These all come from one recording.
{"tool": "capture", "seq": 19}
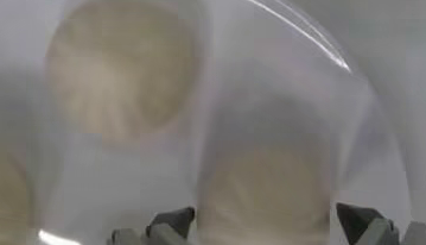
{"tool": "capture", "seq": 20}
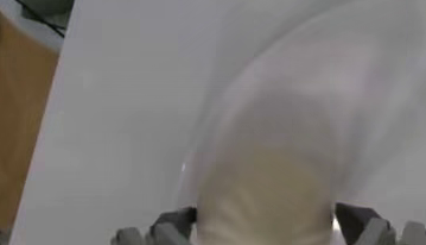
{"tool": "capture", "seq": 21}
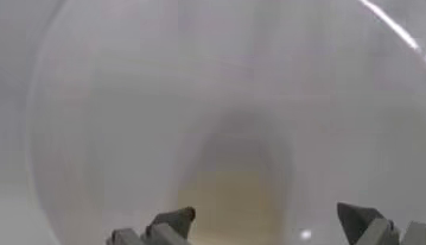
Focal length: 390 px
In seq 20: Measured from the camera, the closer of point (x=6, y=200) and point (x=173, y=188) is point (x=173, y=188).
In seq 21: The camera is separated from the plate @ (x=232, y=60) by 12.0 inches.
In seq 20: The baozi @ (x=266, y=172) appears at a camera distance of 9.2 inches.
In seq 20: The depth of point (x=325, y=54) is 8.8 inches.
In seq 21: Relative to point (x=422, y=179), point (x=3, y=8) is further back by 1.7 inches.
